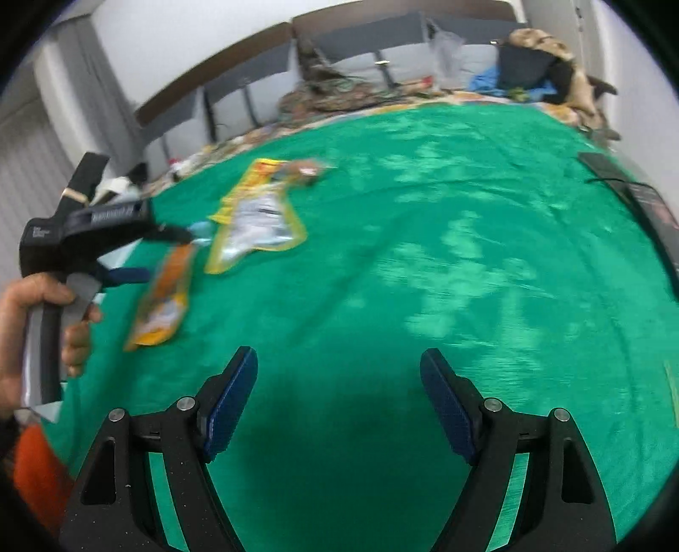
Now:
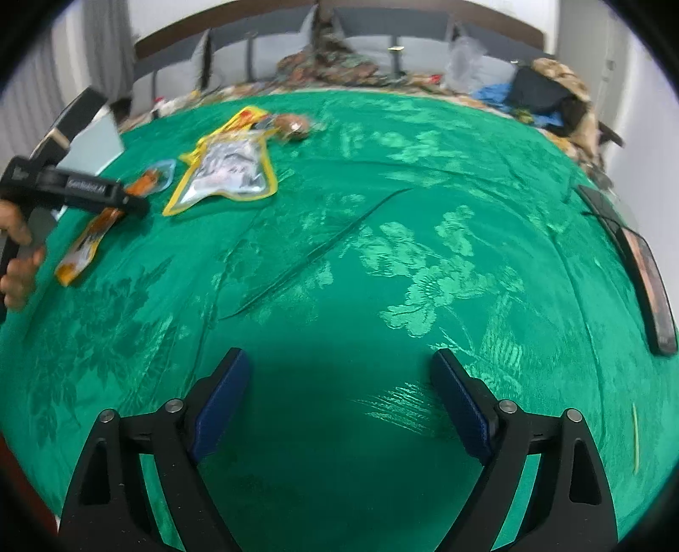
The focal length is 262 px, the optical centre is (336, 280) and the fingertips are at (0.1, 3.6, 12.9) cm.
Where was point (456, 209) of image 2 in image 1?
[462, 216]
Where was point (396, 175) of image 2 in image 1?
[404, 197]
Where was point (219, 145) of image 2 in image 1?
[245, 203]
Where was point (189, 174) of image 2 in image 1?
[224, 233]
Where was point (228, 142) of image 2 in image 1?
[252, 198]
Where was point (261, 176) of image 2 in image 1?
[289, 226]
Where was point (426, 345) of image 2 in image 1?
[447, 345]
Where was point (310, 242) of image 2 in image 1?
[339, 276]
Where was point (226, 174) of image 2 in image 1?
[258, 229]
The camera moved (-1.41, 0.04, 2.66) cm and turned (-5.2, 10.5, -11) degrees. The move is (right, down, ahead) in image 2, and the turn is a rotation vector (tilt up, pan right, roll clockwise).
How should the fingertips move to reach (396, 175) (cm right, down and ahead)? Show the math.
In image 1: (404, 197)
Lens distortion: small
With the camera's turn undone = (404, 197) rotated by (5.2, -10.5, 11) degrees = (373, 184)
Parallax in x = 373 - 396 = -23 px
Pixels from centre = 373 - 336 = 37 px
Depth = (focal length × move right - pixels from centre × move ahead) / parallax = (262 × (-1.41) - 37 × 2.66) / (-23) = (-369.42 - 98.42) / (-23) = -467.84 / (-23) = 20.3 cm
Right of the camera ≈ 5.0 cm
Down from the camera ≈ -8.8 cm
From the fingertips = (right, down, depth) - fingertips = (5.0, -8.8, 20.3) - (0.1, 3.6, 12.9) = (4.9, -12.4, 7.4) cm
Would the fingertips close on that exact spot? no
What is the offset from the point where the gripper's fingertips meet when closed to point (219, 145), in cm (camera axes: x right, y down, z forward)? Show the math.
In image 1: (245, 203)
Lens distortion: too large to triangulate
Depth ≈ 20.9 cm
Right of the camera ≈ -11.3 cm
Down from the camera ≈ -12.9 cm
From the fingertips = (right, down, depth) - fingertips = (-11.3, -12.9, 20.9) - (0.1, 3.6, 12.9) = (-11.4, -16.5, 8.0) cm
Would the fingertips close on that exact spot? no
